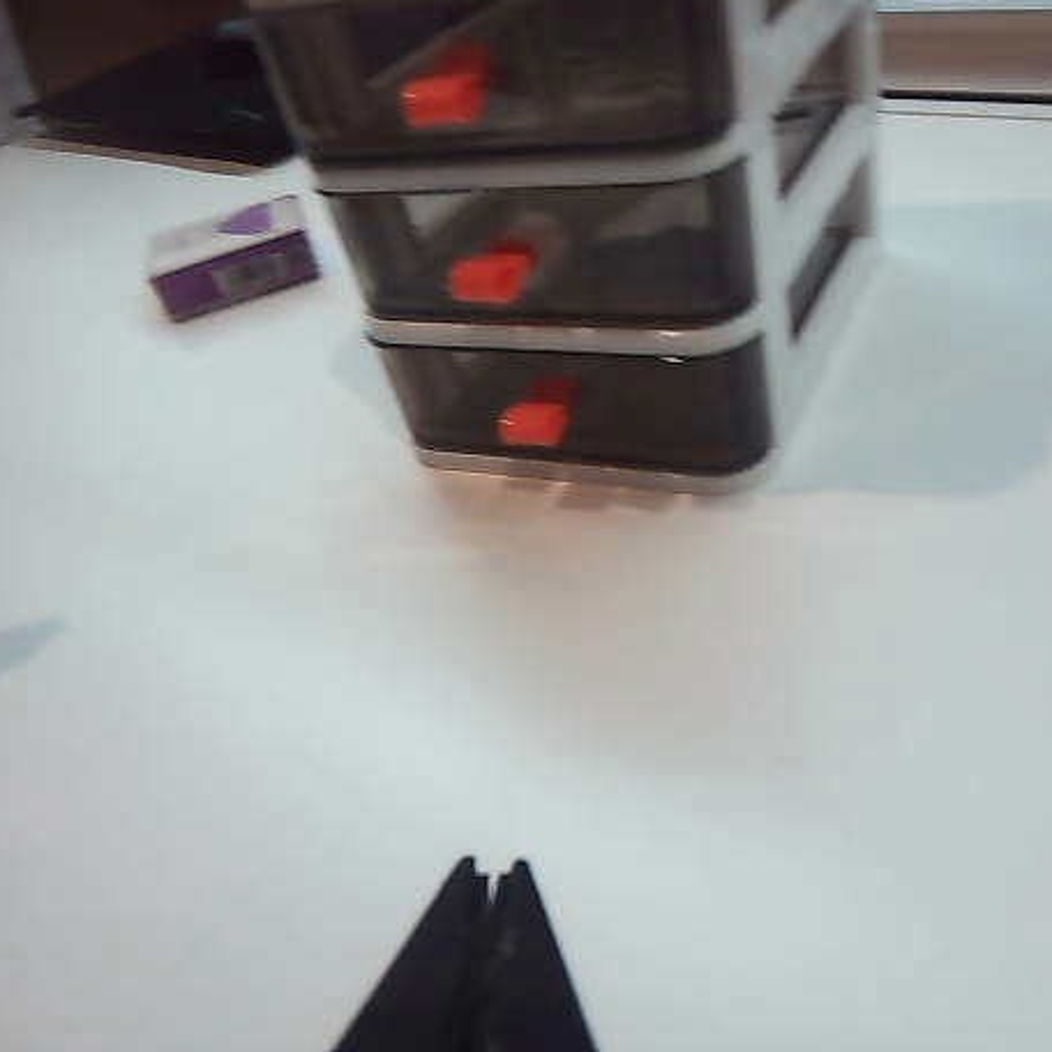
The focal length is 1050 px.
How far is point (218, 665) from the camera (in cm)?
29.6
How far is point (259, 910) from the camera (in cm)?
22.8
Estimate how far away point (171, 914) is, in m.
0.233
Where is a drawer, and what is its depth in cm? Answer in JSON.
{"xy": [690, 416], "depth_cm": 30.2}
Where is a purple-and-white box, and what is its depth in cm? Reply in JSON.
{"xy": [208, 266], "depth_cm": 48.6}
